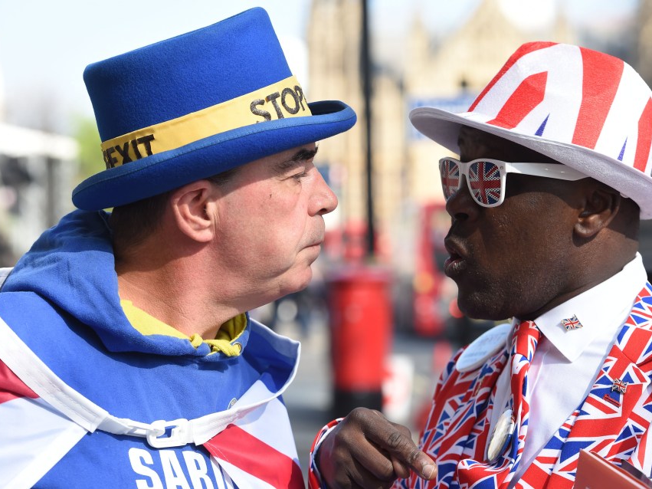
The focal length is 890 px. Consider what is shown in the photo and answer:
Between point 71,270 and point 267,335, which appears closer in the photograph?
point 71,270

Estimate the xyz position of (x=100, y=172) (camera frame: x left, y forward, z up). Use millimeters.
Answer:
(555, 2192, 176)

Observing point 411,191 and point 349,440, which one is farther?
point 411,191

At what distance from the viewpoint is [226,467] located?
2208 millimetres

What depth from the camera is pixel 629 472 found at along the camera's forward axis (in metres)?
1.67

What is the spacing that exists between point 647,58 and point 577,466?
74.9ft

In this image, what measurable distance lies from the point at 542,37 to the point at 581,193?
41.4 metres

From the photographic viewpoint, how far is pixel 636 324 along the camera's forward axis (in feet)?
6.91

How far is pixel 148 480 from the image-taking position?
2.04m

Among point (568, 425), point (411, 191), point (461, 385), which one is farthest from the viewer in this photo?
point (411, 191)

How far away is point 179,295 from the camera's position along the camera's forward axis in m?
2.26

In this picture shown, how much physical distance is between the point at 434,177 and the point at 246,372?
52.0 metres

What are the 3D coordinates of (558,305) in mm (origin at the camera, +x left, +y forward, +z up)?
(-578, 2233, -152)

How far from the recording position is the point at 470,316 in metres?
2.35

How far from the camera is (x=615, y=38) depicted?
22301 mm

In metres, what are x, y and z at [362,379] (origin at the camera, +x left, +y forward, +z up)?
(-0.37, 8.94, -1.35)

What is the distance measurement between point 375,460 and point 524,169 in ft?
2.56

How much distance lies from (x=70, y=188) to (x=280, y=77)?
25.2 meters

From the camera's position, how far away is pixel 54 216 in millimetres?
24901

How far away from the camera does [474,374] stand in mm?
2516

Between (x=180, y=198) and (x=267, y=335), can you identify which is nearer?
(x=180, y=198)

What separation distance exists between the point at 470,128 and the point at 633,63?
20.9 meters

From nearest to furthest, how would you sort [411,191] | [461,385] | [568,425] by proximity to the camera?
[568,425]
[461,385]
[411,191]
